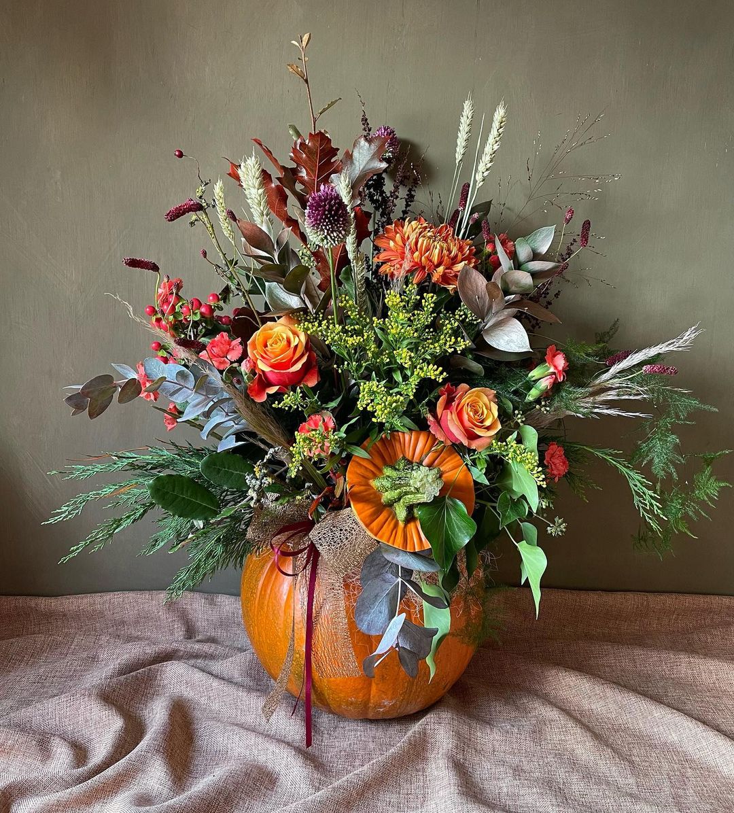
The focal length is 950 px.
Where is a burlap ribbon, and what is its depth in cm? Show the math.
Location: (329, 584)
Opposite edges: (306, 500), (321, 676)
Span in the image = √((321 − 306)² + (676 − 500)²) = 177 px
Actual span ≈ 16.1 cm
Depth = focal length × actual span ÷ span in the image = 950 × 16.1 ÷ 177 = 86.4 cm
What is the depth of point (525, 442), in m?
0.829
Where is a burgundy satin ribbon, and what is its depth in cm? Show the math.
Location: (309, 604)
Opposite edges: (295, 523), (309, 747)
Span in the image = √((309 − 295)² + (747 − 523)²) = 224 px
Actual span ≈ 20.8 cm
Depth = focal length × actual span ÷ span in the image = 950 × 20.8 ÷ 224 = 88.2 cm
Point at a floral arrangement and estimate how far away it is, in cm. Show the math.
Location: (380, 385)
Opposite edges: (73, 390), (702, 405)
Span in the image = √((702 − 73)² + (405 − 390)²) = 629 px
Actual span ≈ 57.6 cm
Depth = focal length × actual span ÷ span in the image = 950 × 57.6 ÷ 629 = 87.0 cm
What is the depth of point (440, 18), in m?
1.047
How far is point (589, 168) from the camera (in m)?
1.080
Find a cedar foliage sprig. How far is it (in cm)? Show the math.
Location: (170, 527)
Opposite edges: (52, 472), (250, 550)
Span in the image = √((250 − 52)² + (550 − 472)²) = 213 px
Actual span ≈ 20.9 cm
Depth = focal length × actual span ÷ span in the image = 950 × 20.9 ÷ 213 = 93.2 cm
